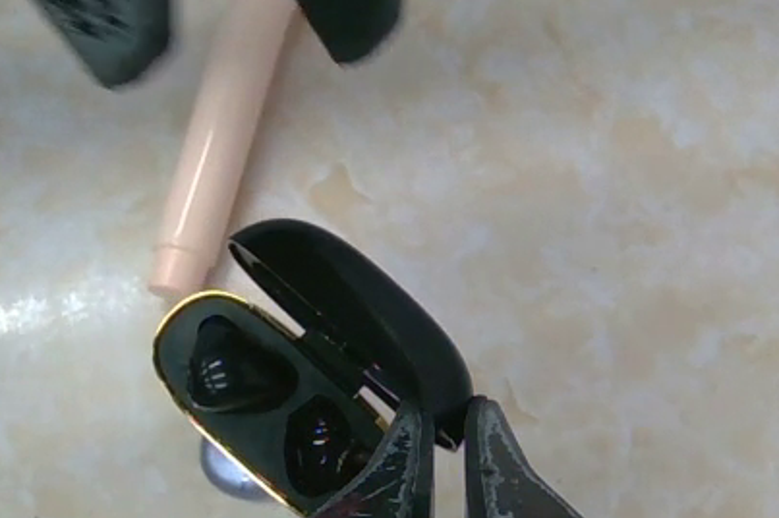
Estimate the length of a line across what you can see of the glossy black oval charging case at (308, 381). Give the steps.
Real size ≈ 4.1 cm
Edges: (239, 461), (395, 283)
Size in the image = √((395 − 239)² + (461 − 283)²) = 237 px
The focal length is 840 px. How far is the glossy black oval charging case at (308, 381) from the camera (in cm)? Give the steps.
Depth = focal length × real size ÷ size in the image = 840 × 4.1 ÷ 237 = 14.5 cm
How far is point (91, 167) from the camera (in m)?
0.446
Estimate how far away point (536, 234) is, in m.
0.460
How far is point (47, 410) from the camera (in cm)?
40.2
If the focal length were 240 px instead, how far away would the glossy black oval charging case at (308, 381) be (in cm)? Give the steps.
Depth = focal length × real size ÷ size in the image = 240 × 4.1 ÷ 237 = 4.2 cm
